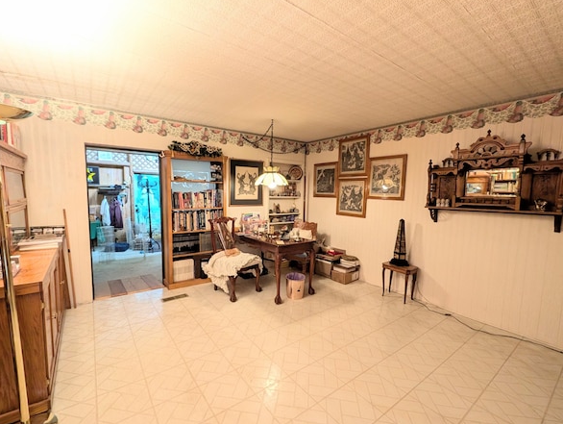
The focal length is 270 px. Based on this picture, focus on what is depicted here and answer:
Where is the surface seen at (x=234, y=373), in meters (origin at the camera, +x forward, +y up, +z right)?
(2.18, -1.36, -0.39)

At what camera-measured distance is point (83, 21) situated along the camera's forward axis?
164 cm

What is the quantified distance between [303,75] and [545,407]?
3211 millimetres

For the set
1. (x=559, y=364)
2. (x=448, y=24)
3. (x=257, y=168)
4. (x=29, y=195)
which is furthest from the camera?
(x=257, y=168)

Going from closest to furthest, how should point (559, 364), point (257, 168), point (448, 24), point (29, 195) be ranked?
point (448, 24)
point (559, 364)
point (29, 195)
point (257, 168)

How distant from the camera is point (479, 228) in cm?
333

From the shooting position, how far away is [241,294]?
3869 mm

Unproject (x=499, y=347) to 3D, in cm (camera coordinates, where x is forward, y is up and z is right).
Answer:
(277, -139, 222)

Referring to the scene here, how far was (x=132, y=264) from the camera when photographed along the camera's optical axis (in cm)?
542

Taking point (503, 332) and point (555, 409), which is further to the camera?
point (503, 332)

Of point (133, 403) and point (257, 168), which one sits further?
point (257, 168)

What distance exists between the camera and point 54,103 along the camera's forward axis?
3.11 m

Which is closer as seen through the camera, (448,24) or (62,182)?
(448,24)

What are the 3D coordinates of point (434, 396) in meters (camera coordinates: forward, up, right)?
(2.04, -1.41, 1.17)

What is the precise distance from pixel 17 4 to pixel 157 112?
85.8 inches

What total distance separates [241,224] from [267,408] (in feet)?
10.4

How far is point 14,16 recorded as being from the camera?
158cm

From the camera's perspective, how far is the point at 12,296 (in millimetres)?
1438

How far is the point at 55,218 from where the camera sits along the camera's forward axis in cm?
322

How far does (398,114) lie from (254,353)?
3.41 meters

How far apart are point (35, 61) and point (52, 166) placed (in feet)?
4.75

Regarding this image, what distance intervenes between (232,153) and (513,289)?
4.25m

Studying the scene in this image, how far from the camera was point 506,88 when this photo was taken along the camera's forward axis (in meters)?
2.76
